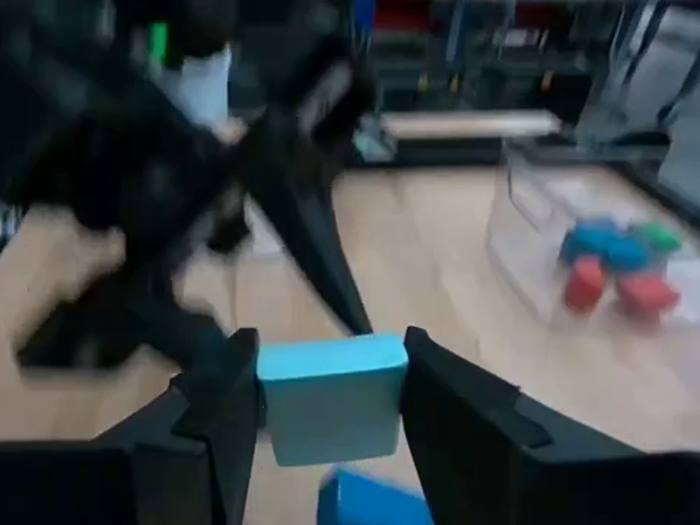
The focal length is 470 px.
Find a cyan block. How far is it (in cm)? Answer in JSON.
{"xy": [333, 379], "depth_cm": 8.8}
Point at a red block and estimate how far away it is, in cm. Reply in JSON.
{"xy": [585, 279], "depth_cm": 38.8}
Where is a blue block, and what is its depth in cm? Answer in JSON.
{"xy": [359, 502], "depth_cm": 25.4}
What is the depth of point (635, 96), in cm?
309.2
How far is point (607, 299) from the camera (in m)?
0.40
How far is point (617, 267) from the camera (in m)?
0.41
